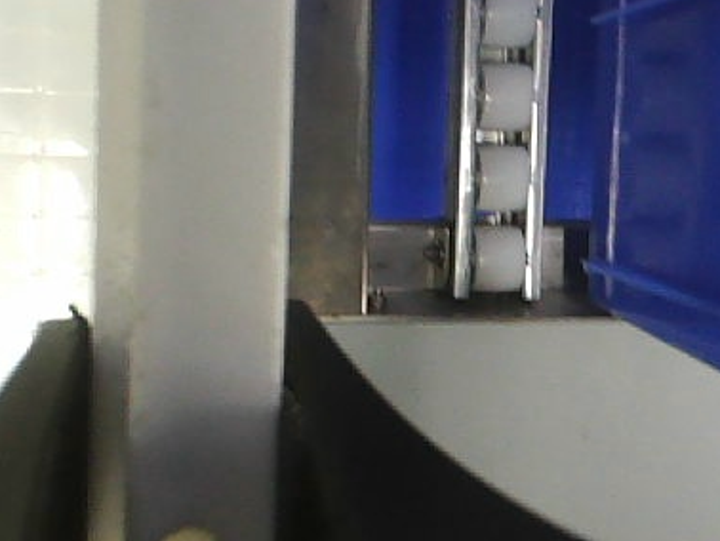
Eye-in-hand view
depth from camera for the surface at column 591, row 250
approx. 401 millimeters
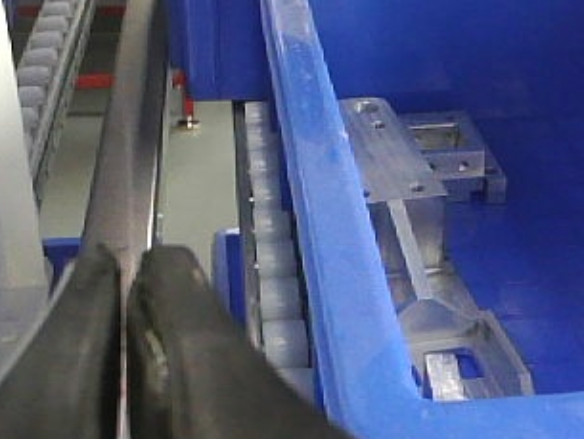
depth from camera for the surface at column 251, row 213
approx. 557 millimeters
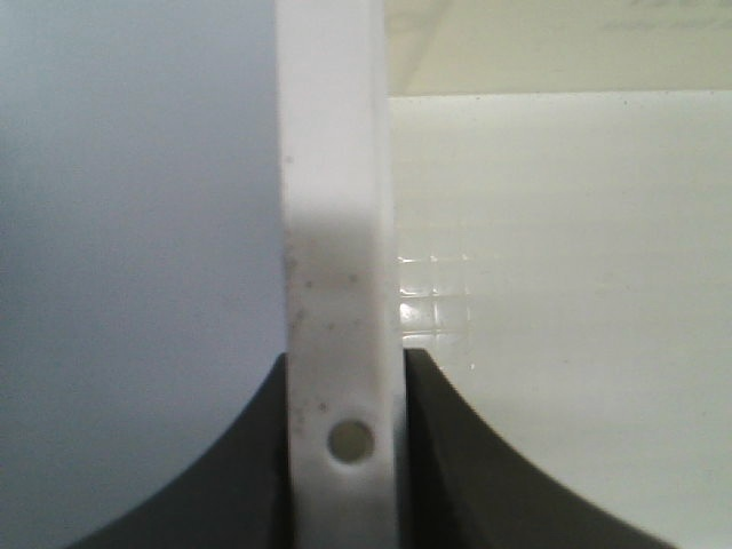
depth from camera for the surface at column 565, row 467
approx. 281 millimeters
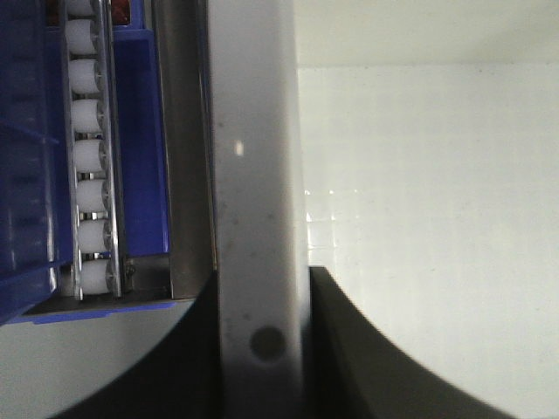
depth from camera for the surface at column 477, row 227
approx. 309 millimeters
